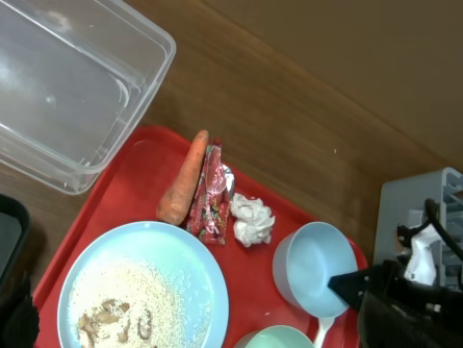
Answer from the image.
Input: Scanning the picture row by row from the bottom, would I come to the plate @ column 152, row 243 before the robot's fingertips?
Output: No.
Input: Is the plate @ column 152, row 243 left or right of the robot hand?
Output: Left.
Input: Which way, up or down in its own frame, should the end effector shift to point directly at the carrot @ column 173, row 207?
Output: Down.
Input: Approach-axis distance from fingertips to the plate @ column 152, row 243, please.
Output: 9.9 in.
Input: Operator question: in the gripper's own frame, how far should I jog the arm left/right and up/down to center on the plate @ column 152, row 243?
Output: Left: 2.1 in, down: 6.1 in.
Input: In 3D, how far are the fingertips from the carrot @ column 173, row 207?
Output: 11.5 in.
